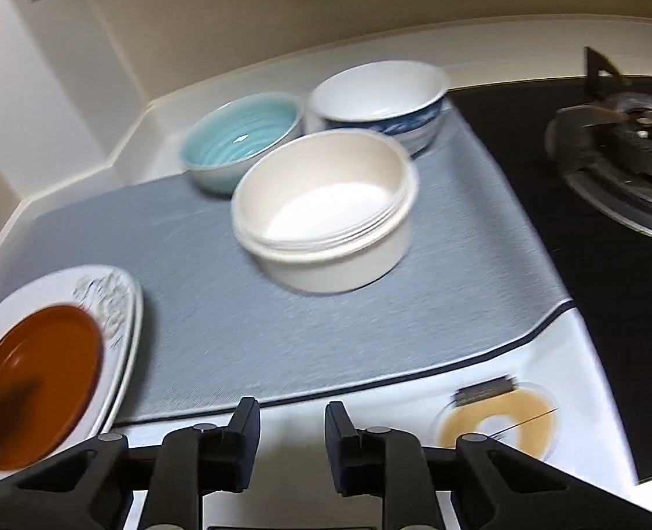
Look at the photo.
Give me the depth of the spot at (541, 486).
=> Approximately 6.7 centimetres
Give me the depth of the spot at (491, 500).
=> Approximately 6.2 centimetres
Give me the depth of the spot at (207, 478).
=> Approximately 8.5 centimetres
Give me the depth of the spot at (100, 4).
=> Approximately 42.7 centimetres
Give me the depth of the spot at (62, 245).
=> Approximately 41.2 centimetres
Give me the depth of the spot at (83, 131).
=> Approximately 41.0 centimetres
